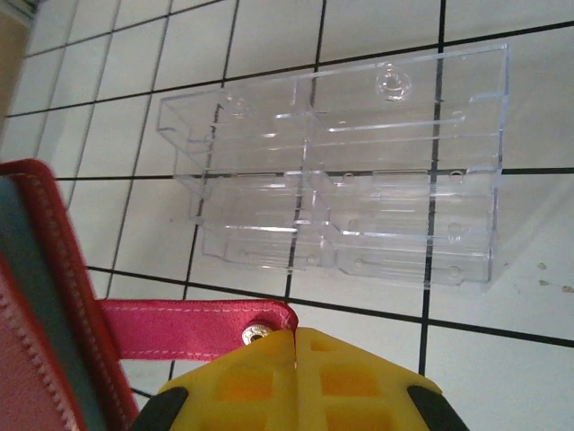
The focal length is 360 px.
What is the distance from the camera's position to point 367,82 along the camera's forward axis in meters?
0.28

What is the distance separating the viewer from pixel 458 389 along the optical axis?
21.0cm

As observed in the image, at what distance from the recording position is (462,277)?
0.22 meters

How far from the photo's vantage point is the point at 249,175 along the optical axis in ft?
1.02

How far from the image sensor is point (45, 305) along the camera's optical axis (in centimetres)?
9.1

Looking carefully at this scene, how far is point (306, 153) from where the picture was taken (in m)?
0.29

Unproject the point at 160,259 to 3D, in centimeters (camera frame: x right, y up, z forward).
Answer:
(-12.0, -3.8, 33.5)

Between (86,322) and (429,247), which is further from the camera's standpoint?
(429,247)

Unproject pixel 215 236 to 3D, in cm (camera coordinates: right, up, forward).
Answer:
(-6.2, -1.5, 31.2)

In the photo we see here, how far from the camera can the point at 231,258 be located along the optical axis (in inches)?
11.78

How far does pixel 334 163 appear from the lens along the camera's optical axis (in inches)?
10.93

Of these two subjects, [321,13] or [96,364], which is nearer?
[96,364]

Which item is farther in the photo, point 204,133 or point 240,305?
point 204,133

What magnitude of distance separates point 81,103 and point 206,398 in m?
0.50

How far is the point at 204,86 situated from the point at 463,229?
27.6cm

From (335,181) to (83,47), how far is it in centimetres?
42.6

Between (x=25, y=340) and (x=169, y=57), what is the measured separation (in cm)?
38.0

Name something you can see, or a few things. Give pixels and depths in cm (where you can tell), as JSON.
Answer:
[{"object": "snap", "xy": [253, 335]}, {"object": "wallet", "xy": [40, 260], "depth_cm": 9.2}]
